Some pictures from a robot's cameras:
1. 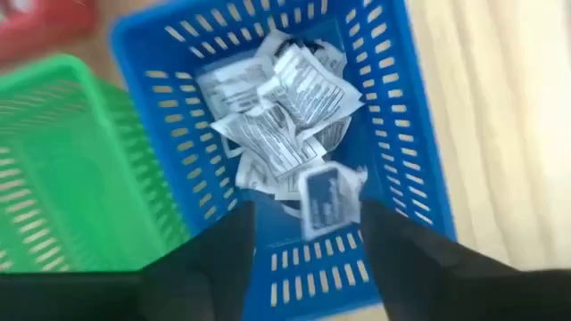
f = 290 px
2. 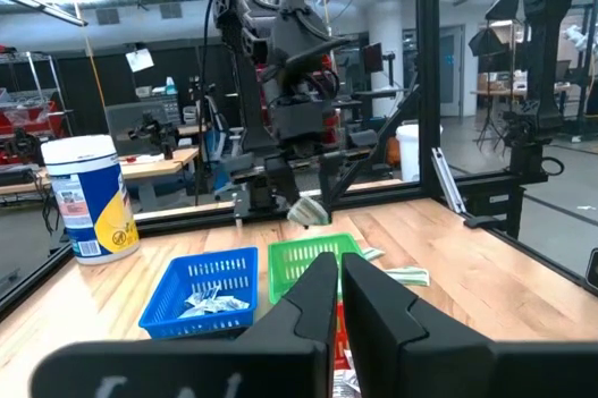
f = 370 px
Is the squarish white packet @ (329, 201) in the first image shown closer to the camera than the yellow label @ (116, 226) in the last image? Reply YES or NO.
YES

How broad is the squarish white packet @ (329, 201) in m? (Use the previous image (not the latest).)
0.034 m

